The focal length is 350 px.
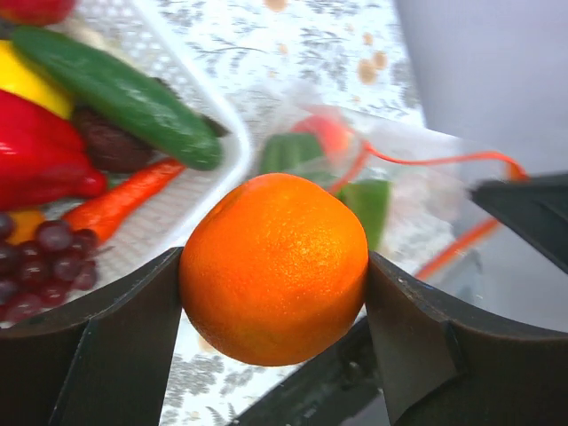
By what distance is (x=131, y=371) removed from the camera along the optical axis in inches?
3.56

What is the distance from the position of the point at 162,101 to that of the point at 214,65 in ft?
0.538

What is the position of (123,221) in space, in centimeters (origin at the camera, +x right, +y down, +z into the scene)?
(-14.3, 0.5, 32.3)

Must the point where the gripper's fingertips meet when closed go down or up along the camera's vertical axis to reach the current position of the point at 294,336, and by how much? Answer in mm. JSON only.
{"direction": "down", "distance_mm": 20}

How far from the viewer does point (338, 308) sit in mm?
114

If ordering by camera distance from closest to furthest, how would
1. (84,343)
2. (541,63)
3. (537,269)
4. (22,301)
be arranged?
(84,343), (22,301), (541,63), (537,269)

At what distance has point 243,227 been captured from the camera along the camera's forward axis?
0.113 metres

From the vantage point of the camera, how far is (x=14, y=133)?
21.0cm

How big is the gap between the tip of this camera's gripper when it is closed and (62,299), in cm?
17.9

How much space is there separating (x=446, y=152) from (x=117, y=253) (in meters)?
0.269

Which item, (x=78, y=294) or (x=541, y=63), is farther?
(x=541, y=63)

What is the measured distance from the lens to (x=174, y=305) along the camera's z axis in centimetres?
12.7

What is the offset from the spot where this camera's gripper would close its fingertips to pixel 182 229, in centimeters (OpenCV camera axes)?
(-7.5, -0.7, 13.2)

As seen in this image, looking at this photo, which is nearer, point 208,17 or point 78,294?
point 78,294

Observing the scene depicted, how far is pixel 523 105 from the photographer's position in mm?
524

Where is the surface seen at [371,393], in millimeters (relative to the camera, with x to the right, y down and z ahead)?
(149, 280, 545)

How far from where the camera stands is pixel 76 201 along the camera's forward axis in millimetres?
318

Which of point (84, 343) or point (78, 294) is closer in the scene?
point (84, 343)

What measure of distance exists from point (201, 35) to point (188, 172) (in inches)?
7.01

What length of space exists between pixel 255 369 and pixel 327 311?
36.4cm

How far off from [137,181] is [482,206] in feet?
0.919

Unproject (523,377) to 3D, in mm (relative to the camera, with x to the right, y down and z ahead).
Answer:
(38, 25, 53)

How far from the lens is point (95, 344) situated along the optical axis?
0.072 m

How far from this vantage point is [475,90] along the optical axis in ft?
1.858

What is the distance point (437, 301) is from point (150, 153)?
293 mm

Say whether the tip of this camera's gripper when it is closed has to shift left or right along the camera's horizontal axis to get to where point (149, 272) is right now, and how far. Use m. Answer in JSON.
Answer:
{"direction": "left", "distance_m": 0.039}

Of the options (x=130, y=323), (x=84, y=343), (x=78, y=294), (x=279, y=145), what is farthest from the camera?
(x=279, y=145)
